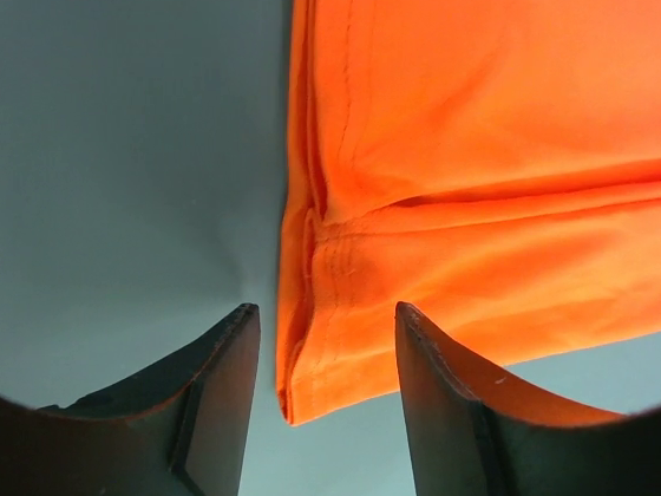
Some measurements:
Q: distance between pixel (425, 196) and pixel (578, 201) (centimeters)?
~6.7 cm
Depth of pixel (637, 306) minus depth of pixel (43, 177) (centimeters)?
by 12.1 cm
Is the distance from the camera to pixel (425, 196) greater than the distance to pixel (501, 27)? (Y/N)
Y
